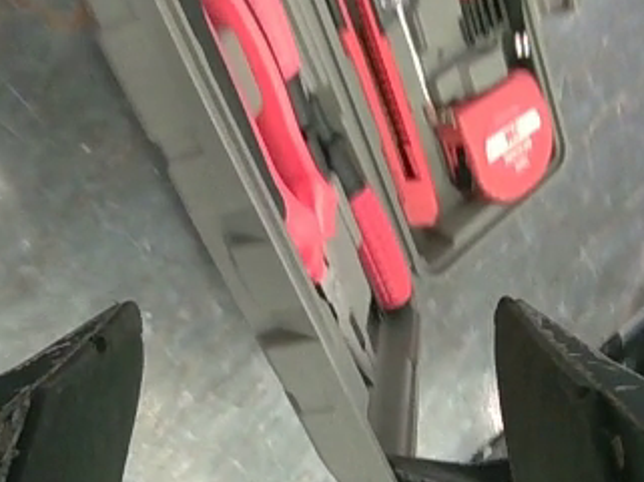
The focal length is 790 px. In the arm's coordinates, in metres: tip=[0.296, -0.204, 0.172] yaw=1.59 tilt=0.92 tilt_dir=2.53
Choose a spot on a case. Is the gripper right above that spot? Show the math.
Case: pixel (340, 352)
Where the gripper would land: (39, 212)
Gap right in the image ≈ 0.055 m
Gap up in the image ≈ -0.035 m
Image right, in the arm's axes = (cos(yaw), sin(yaw)) = (cos(1.59), sin(1.59)) = (-0.019, 1.000)
Image up, in the arm's axes = (-sin(yaw), cos(yaw)) = (-1.000, -0.019)
Move = gap right × image right + gap up × image up = 0.055 × (-0.019, 1.000) + (-0.035) × (-1.000, -0.019) = (0.034, 0.056) m
Target = tip + move = (0.296, -0.204) + (0.034, 0.056) = (0.330, -0.148) m
Distance to move = √(0.034² + 0.056²) = 0.066 m
Lined up (within 0.02 m)? 0.066 ≥ 0.02, so no
